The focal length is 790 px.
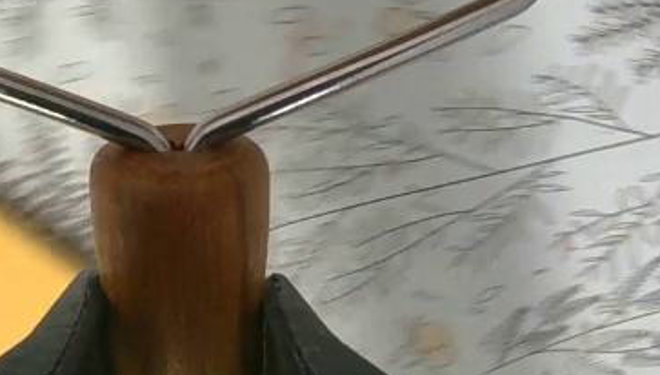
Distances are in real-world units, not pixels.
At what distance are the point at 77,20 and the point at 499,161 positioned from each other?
0.127 meters

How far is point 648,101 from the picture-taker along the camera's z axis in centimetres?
22.8

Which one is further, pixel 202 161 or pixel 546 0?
pixel 546 0

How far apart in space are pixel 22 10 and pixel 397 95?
11.1 centimetres

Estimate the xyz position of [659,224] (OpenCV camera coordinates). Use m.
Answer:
(0.090, 0.011, 0.240)

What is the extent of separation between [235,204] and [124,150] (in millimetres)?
19

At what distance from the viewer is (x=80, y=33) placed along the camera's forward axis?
0.222 meters

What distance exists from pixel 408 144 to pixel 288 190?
37 millimetres

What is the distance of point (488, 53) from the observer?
223 millimetres

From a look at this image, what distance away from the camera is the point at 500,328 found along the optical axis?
9.90 inches

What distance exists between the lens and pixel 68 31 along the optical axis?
22.2 centimetres

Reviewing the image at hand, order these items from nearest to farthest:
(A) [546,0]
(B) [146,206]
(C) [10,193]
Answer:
(B) [146,206] → (A) [546,0] → (C) [10,193]

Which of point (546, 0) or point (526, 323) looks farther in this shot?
point (526, 323)

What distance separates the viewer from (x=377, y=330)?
0.252 meters

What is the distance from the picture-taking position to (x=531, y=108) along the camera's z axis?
0.229m

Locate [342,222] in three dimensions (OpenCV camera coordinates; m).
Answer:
(0.003, 0.011, 0.241)

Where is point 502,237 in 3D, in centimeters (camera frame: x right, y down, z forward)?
(4.9, 1.5, 24.1)

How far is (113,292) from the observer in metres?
0.120

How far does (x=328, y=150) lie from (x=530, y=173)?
0.186 ft

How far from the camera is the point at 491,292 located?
24.7 centimetres

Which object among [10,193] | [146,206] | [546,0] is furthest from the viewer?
[10,193]

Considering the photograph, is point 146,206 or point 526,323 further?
point 526,323

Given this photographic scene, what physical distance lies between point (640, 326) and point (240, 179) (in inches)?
6.87
